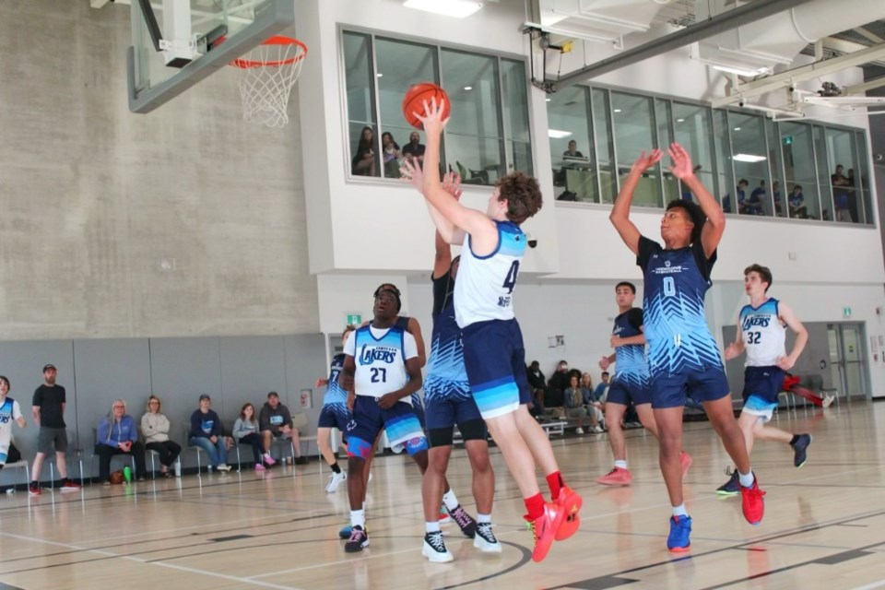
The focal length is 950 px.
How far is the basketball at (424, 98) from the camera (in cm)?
573.8
